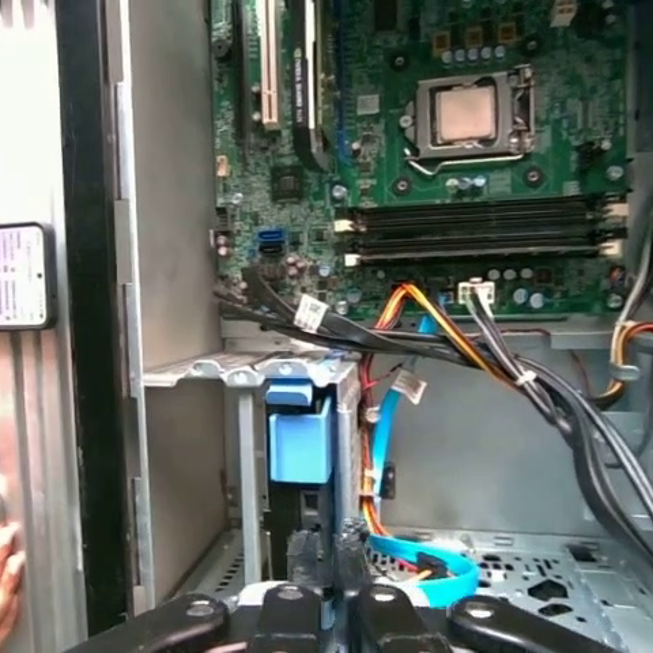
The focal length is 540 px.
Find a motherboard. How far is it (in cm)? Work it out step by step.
Position in the image: (431, 143)
Endpoints: (215, 160), (627, 160)
Size in pixels = 627 − 215 = 412 px
Physical size ≈ 24.4 cm
Depth = focal length × physical size ÷ size in pixels = 540 × 24.4 ÷ 412 = 32.0 cm
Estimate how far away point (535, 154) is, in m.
0.310
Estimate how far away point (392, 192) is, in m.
0.330
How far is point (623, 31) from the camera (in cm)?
29.7
